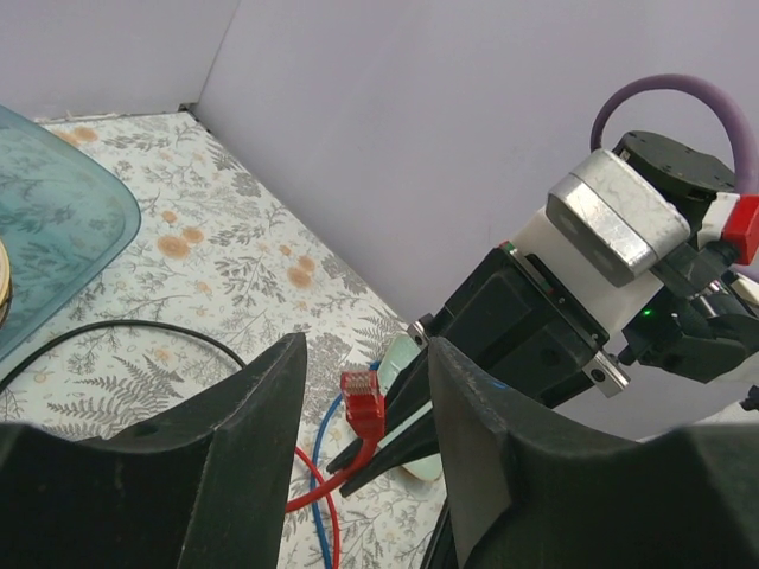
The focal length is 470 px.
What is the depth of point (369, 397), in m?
0.15
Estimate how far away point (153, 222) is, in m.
0.59
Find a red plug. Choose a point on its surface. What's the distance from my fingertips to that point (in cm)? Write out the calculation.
Where the fingertips would meet: at (366, 345), depth ≈ 14.9 cm
Red plug: at (359, 385), depth ≈ 14.9 cm
Forward = object depth − fingertip depth = 14.9 − 14.9 = 0.0 cm
Right of the fingertips ≈ -0.2 cm
Down from the fingertips ≈ 1.3 cm
Total distance = √(forward² + right² + down²) = √(0.0² + (-0.2)² + 1.3²) = 1.3 cm
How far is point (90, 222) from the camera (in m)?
0.54
